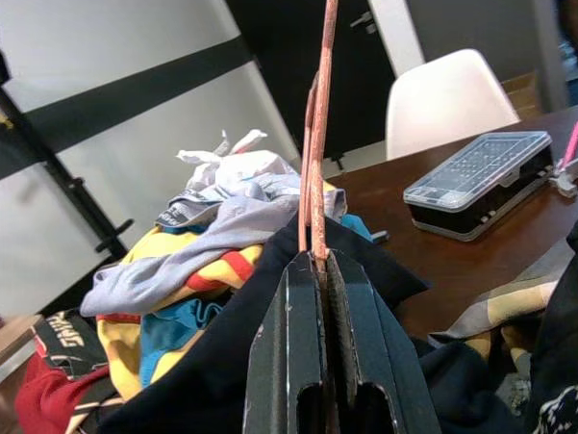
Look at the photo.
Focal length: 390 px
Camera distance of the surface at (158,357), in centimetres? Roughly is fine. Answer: Maybe 29 centimetres.
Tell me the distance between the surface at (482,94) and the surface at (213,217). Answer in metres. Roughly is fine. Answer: approx 0.82 metres
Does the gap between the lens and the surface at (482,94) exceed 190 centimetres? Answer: no
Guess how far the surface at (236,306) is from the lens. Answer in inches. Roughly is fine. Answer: The depth is 8 inches.
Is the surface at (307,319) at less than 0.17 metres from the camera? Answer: yes
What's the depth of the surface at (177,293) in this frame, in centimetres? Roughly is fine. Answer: I'd estimate 29 centimetres.
